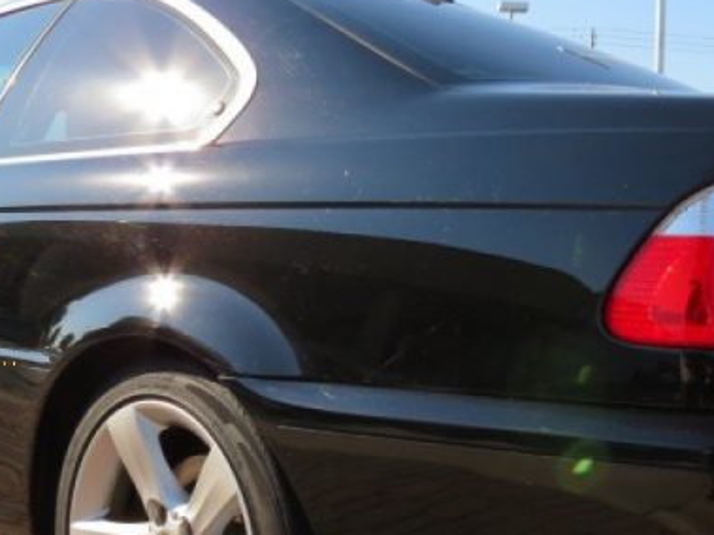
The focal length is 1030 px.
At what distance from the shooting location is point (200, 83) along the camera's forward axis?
88.2 inches

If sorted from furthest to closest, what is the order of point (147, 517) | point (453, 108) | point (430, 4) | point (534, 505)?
1. point (430, 4)
2. point (147, 517)
3. point (453, 108)
4. point (534, 505)

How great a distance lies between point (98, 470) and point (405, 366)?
0.85 m

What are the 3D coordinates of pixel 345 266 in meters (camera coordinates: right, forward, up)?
(-0.02, 1.76, 0.00)

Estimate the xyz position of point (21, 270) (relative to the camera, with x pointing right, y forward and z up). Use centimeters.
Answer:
(-76, 234, -1)

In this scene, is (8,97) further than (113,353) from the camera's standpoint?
Yes

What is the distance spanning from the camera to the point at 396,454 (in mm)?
1640

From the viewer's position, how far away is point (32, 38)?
279 centimetres

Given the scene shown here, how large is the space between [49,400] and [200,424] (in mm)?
511

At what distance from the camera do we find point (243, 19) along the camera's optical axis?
224 centimetres

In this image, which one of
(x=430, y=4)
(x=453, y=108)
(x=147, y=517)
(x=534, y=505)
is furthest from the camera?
(x=430, y=4)

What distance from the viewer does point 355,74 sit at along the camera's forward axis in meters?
1.99

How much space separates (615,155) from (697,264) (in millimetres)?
217

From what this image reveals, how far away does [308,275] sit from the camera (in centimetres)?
180

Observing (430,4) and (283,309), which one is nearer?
(283,309)

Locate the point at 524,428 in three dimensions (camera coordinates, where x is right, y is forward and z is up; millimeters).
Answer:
(251, 1532, -240)

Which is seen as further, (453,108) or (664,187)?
(453,108)

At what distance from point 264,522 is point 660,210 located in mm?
855

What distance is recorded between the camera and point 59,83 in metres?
2.62

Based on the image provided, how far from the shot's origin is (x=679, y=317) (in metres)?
1.49

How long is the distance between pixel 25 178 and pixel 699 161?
5.21 feet

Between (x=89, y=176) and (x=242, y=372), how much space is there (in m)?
0.71

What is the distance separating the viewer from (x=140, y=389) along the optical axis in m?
2.04
